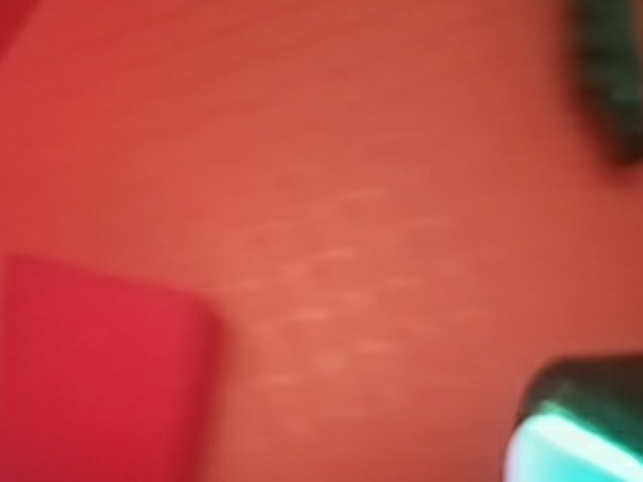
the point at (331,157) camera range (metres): 0.134
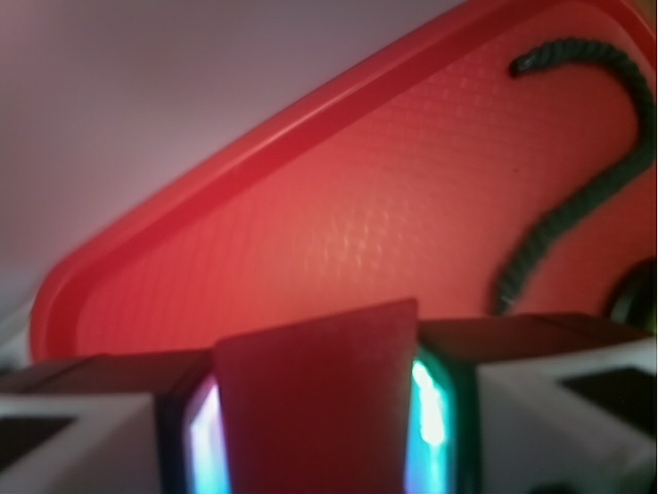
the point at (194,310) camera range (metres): 0.171
